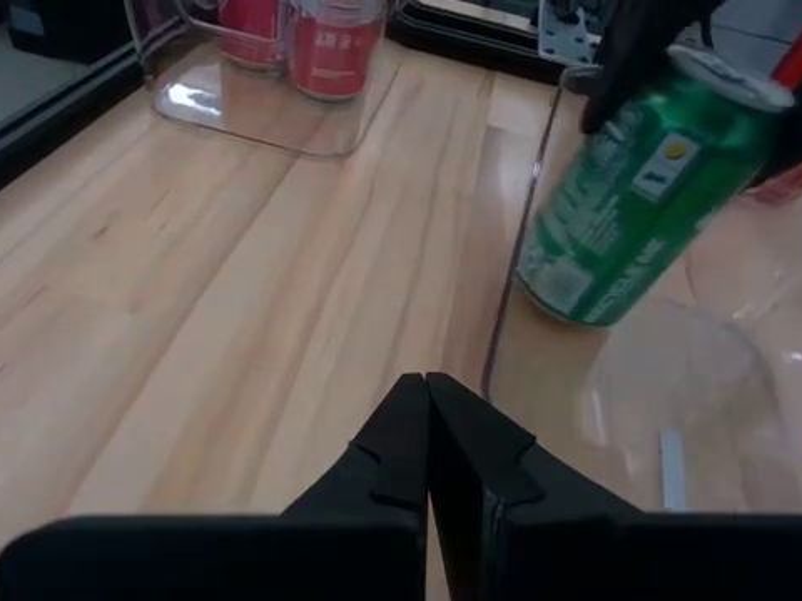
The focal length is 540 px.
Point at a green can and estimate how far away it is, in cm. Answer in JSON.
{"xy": [674, 156], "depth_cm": 20.3}
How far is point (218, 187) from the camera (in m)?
0.321
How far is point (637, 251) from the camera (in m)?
0.233
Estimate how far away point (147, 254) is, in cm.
27.4
